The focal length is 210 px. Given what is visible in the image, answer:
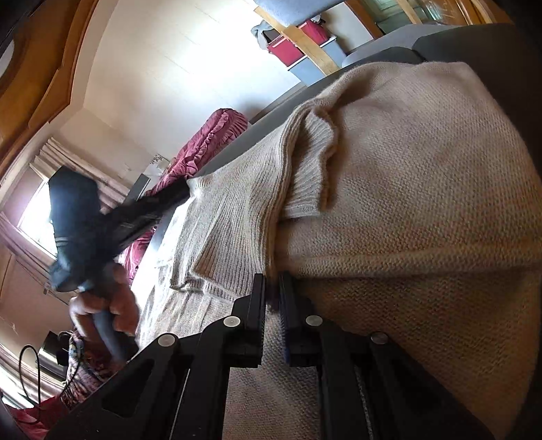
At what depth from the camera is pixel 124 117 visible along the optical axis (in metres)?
2.601

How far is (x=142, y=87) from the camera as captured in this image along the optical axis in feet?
7.153

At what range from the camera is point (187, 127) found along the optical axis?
280.1 centimetres

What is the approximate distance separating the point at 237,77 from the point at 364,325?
272.8 centimetres

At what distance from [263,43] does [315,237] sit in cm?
215.8

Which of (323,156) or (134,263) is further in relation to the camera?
(134,263)

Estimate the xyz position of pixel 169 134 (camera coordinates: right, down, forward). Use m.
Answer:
(-1.602, -1.367, 2.917)

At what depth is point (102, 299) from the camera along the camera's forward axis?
131mm

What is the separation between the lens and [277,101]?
2318 mm

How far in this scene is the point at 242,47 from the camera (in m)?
1.773

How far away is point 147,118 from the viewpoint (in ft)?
8.676

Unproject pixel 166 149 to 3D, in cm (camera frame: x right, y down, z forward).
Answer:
(-178.1, -121.3, 318.1)

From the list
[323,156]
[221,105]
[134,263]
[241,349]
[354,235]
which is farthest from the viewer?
[221,105]

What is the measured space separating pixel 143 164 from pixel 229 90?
200.6cm

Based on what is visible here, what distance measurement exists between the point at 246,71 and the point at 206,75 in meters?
0.518

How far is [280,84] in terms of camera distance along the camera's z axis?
7.026 feet

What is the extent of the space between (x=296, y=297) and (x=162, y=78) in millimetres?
3145

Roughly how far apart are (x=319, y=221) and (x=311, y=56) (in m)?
0.331

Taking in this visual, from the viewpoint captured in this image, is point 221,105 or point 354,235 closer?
point 354,235

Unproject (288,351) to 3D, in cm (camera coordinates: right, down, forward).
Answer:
(0.7, 4.8, 6.8)

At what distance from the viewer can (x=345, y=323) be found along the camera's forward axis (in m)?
0.083

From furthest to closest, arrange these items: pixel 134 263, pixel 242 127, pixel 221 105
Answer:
pixel 221 105
pixel 242 127
pixel 134 263

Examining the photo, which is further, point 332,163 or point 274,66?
point 274,66
